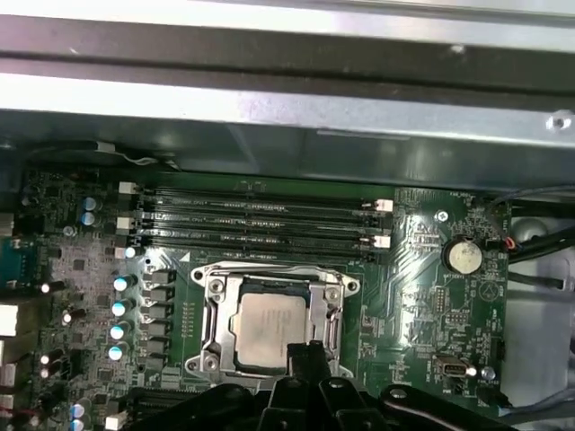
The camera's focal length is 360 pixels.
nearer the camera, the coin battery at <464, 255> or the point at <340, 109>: The point at <340, 109>.
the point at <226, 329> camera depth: 21.1 centimetres.
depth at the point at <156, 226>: 21.5 centimetres.
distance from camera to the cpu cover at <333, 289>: 21.1 centimetres.
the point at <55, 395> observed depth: 20.8 centimetres.
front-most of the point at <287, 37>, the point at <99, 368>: The point at <287, 37>.
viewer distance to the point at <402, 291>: 21.8 centimetres.
